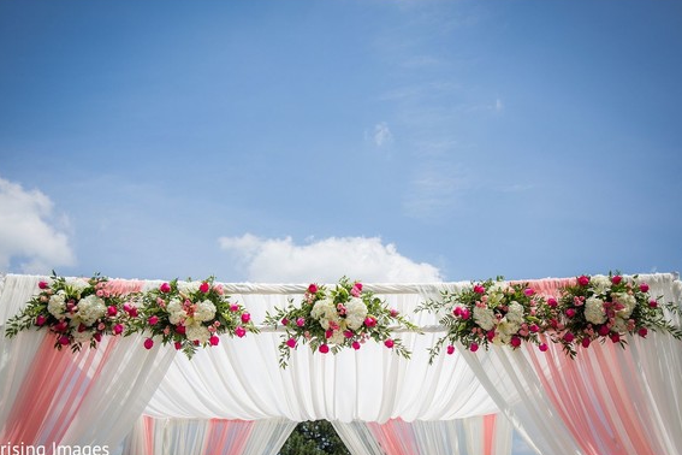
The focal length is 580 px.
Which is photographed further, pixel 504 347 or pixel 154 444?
pixel 154 444

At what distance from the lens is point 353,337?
489 cm

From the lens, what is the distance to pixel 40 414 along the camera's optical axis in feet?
15.5

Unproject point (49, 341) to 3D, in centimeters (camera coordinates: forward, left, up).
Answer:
(492, 246, -96)

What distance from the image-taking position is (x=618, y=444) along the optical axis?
15.7 feet

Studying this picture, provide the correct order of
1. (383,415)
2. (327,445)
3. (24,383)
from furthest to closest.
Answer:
1. (327,445)
2. (383,415)
3. (24,383)

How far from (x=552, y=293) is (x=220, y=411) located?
3.39 meters

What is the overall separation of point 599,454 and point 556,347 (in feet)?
2.92

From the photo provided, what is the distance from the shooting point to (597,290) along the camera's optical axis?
5.01m

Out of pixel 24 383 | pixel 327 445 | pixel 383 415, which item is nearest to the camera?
pixel 24 383

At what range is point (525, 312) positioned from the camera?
196 inches

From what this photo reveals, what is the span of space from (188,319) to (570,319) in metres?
3.23

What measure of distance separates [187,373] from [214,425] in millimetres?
980

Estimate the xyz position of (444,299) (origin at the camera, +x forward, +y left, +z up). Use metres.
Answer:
(5.09, -0.90, -0.63)

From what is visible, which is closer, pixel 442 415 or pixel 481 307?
pixel 481 307

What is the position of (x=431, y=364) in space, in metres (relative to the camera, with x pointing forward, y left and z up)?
(5.15, -0.79, -1.20)

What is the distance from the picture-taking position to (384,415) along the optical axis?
18.4 ft

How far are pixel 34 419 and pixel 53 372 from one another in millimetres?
382

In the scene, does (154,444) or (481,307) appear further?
(154,444)

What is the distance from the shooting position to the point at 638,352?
4.97 meters

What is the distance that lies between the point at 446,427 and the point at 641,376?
2110 mm

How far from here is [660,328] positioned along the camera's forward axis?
4.97m

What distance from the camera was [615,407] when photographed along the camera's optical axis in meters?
4.85
